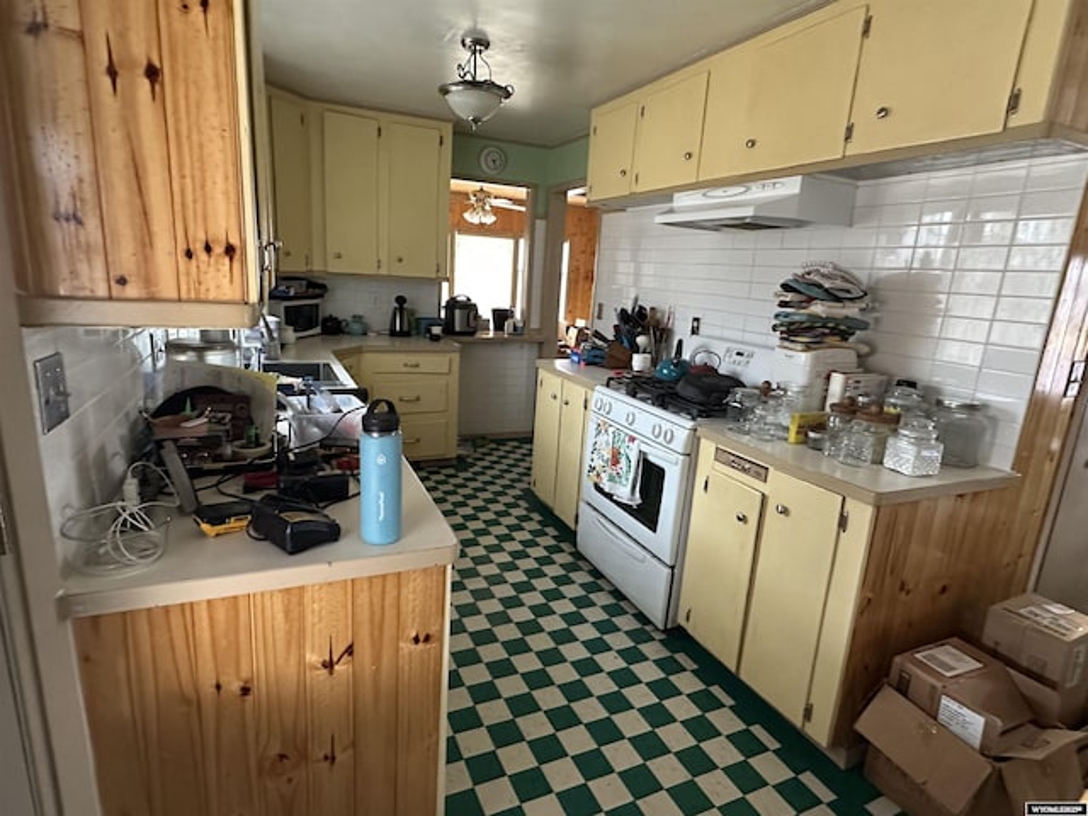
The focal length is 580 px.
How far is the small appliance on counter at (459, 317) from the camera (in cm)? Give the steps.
Opposite edges: (461, 294), (461, 335)
Real size ~ 32.1 cm
Size in pixels = 335 - 294 = 41 px
Depth = focal length * real size / size in pixels = 580 * 32.1 / 41 = 454.1 cm
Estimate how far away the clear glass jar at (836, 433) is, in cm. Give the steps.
Opposite edges: (842, 402), (835, 458)
Real size ~ 18.9 cm
Size in pixels = sqrt((842 - 835)**2 + (458 - 402)**2) = 56 px
Depth = focal length * real size / size in pixels = 580 * 18.9 / 56 = 195.8 cm
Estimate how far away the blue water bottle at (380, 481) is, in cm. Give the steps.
Opposite edges: (380, 398), (382, 545)
Real size ~ 27.3 cm
Size in pixels = sqrt((382 - 380)**2 + (545 - 398)**2) = 147 px
Depth = focal length * real size / size in pixels = 580 * 27.3 / 147 = 107.7 cm
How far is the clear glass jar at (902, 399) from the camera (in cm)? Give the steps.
Opposite edges: (884, 399), (922, 399)
Real size ~ 13.0 cm
Size in pixels = 922 - 884 = 38 px
Depth = focal length * real size / size in pixels = 580 * 13.0 / 38 = 198.4 cm
